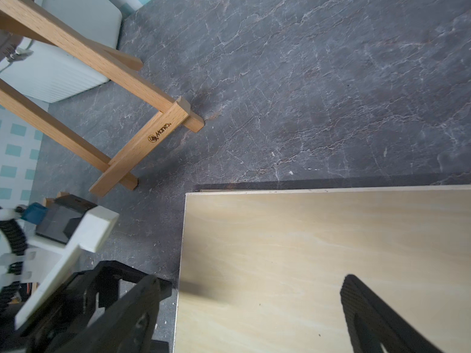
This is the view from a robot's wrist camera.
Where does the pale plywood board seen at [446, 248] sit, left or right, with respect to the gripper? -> right
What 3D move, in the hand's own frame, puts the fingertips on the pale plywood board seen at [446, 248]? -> right by 149 mm, down by 27 mm, forward by 55 mm
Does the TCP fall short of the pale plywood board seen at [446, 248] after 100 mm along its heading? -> no
